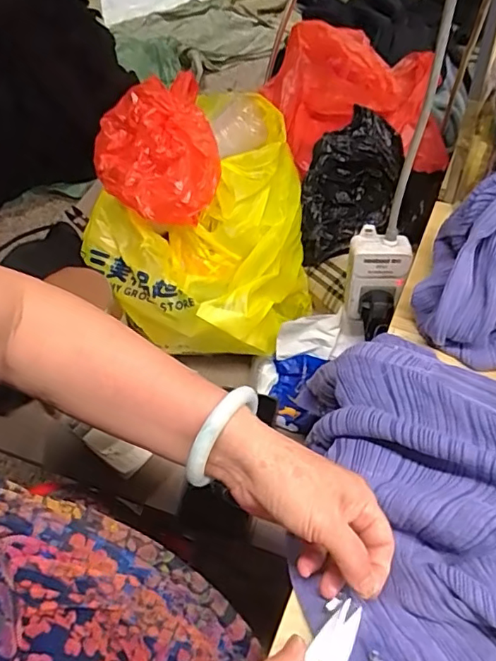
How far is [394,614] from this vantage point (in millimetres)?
344

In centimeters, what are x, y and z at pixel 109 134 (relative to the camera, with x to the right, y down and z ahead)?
(-17.0, -24.0, 67.5)

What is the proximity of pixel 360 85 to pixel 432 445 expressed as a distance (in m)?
0.582

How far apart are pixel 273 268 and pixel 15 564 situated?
16.27 inches

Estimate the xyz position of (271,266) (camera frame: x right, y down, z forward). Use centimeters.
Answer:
(2.7, -7.6, 64.7)

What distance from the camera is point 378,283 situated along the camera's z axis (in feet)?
1.829

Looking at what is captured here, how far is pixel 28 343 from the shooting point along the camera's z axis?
360mm

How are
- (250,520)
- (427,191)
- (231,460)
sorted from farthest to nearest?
(427,191) > (250,520) > (231,460)

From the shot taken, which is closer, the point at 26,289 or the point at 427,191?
the point at 26,289

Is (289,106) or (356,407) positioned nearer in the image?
(356,407)

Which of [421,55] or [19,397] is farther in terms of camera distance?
[421,55]

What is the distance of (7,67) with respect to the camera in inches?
70.70

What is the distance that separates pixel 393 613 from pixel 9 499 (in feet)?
0.956

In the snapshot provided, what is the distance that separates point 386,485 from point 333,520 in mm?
84

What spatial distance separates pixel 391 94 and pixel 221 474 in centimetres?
62.4

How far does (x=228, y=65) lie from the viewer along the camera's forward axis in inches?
88.17

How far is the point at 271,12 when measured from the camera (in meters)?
2.428

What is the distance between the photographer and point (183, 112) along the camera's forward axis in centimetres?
65.3

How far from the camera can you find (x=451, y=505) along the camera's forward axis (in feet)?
1.158

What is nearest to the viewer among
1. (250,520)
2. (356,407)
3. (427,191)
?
(356,407)

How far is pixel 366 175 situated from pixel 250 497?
1.654 feet

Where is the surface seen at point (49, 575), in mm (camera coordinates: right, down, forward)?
(-135, 167, 371)

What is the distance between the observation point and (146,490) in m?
0.599
